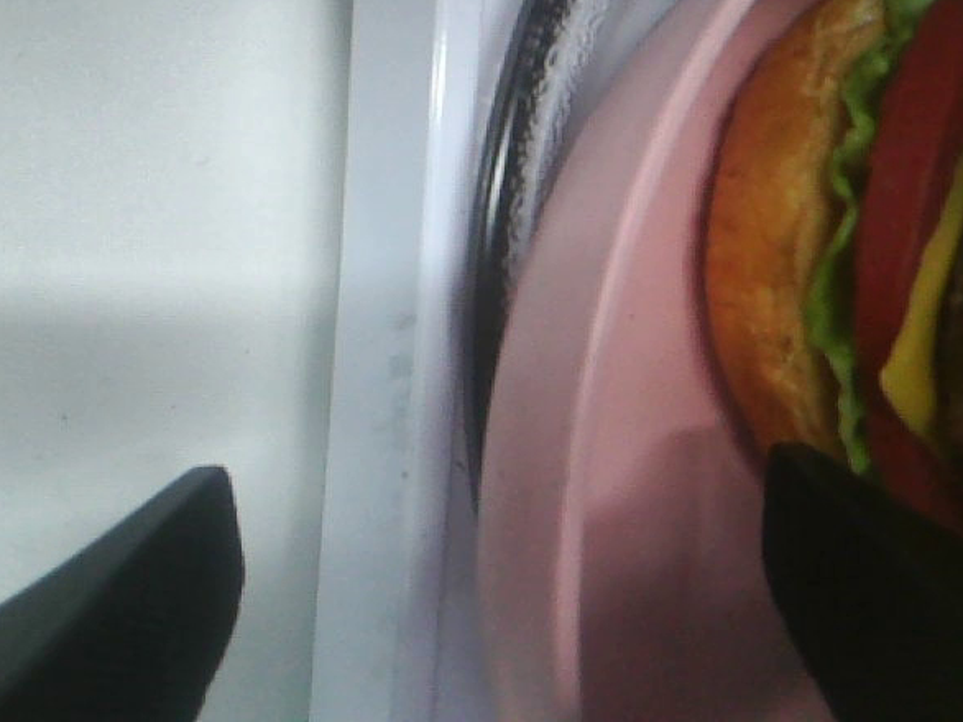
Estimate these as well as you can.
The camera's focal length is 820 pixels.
Vertical direction from the tool axis to the pink plate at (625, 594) in wrist view = Down
TCP correction for the burger = Right by 5.2 centimeters / up by 3.6 centimeters
the pink plate left-right relation to gripper = Right
tool tip to the burger along axis = 0.8 centimeters
